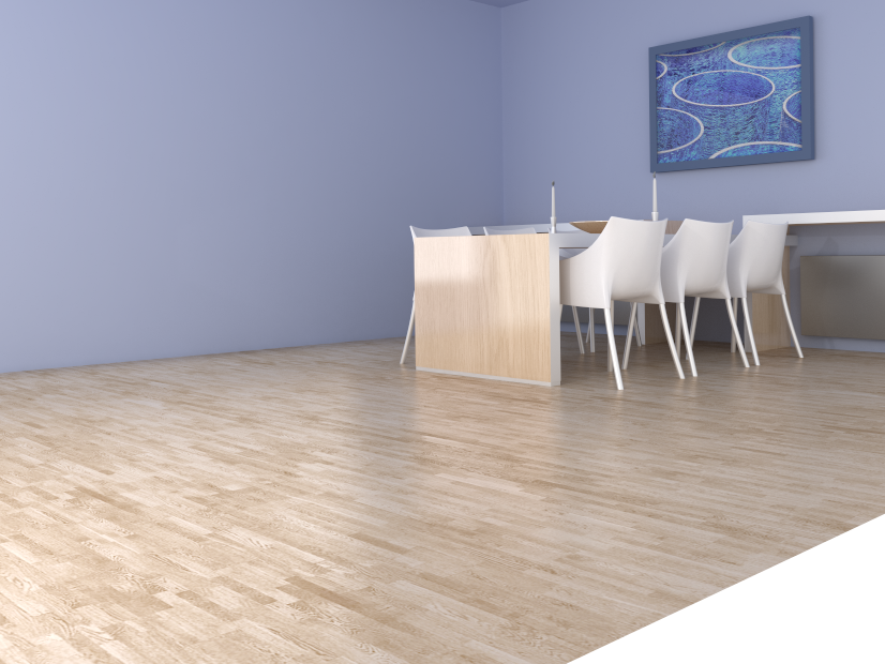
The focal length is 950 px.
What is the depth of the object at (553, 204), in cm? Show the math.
Opposite edges: (553, 181), (553, 233)
Real span ≈ 31.6 cm
Apparent span = 233 - 181 = 52 px
Distance from the camera = focal length · real span / apparent span = 950 · 31.6 / 52 = 577.3 cm
